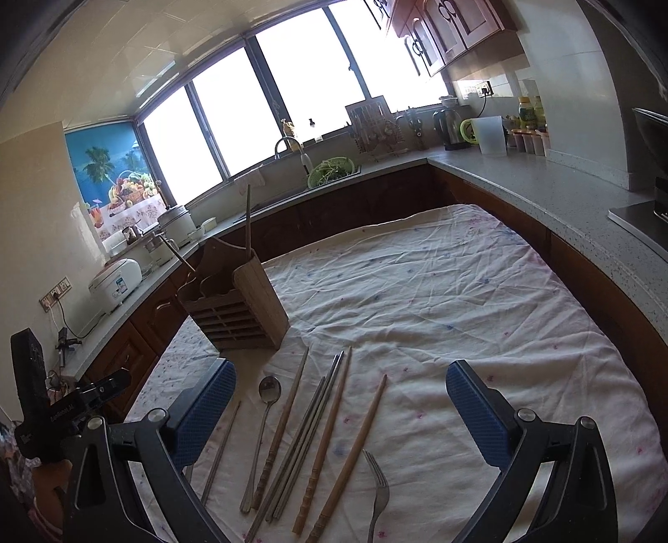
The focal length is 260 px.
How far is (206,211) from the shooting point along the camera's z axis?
6.330 feet

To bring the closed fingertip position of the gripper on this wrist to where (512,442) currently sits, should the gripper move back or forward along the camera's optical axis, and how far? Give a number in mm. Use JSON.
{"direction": "back", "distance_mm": 77}

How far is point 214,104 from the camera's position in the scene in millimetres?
1584

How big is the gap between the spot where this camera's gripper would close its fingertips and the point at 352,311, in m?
0.266

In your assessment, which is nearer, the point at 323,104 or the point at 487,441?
the point at 487,441

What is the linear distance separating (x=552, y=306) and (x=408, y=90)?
1923mm

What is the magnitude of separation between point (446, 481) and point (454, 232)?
0.450 meters

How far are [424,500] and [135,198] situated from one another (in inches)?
98.35

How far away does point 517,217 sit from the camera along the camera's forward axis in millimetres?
453

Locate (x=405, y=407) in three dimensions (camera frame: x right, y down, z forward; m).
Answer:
(0.066, 0.121, 0.230)

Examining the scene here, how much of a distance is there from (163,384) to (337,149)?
5.554 ft

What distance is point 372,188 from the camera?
1.217m

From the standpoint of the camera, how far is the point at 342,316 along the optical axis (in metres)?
0.393

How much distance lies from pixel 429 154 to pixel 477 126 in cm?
42.6

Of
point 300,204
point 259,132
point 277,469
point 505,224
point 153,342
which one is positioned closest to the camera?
point 277,469

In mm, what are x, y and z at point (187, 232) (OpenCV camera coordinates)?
(-1128, -399, 1644)

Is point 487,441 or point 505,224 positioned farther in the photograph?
point 505,224

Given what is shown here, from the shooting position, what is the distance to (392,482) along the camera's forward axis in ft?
0.555

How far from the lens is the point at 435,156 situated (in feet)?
3.416

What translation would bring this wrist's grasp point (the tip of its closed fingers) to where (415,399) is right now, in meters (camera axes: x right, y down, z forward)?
(0.075, 0.077, 0.105)

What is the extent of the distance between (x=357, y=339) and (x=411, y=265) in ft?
0.599

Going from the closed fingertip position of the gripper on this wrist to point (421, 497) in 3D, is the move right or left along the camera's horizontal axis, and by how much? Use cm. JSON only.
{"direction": "right", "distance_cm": 6.5}

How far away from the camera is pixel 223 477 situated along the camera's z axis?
21.1 centimetres

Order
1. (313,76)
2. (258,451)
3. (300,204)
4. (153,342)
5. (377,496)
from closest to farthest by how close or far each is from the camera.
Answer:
(377,496)
(258,451)
(153,342)
(300,204)
(313,76)

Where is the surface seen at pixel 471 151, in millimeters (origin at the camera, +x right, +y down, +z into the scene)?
(588, -602, 926)

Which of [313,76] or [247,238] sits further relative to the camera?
[313,76]

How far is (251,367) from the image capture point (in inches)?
14.29
